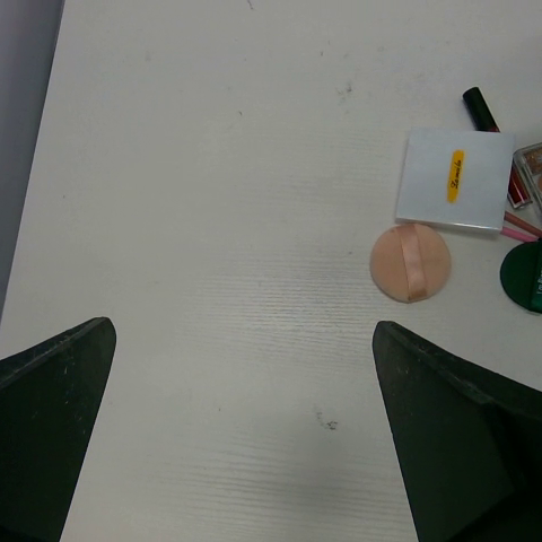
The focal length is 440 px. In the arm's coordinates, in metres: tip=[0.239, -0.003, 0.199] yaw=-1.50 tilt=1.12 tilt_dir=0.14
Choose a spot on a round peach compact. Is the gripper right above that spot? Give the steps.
Round peach compact: at (411, 254)
Where the gripper would land: (288, 358)
Gap right in the picture ≈ 0.092 m
Gap up in the picture ≈ 0.074 m
Picture right, in the arm's axes = (cos(yaw), sin(yaw)) = (cos(-1.50), sin(-1.50)) = (0.071, -0.997)
Picture up, in the arm's axes = (-sin(yaw), cos(yaw)) = (0.997, 0.071)
Move = gap right * picture right + gap up * picture up = 0.092 * (0.071, -0.997) + 0.074 * (0.997, 0.071) = (0.080, -0.086) m
New position = tip + move = (0.239, -0.003) + (0.080, -0.086) = (0.319, -0.089) m
Distance to move = sqrt(0.080^2 + (-0.086)^2) = 0.117 m
Lined up (within 0.02 m)? 0.117 >= 0.02, so no
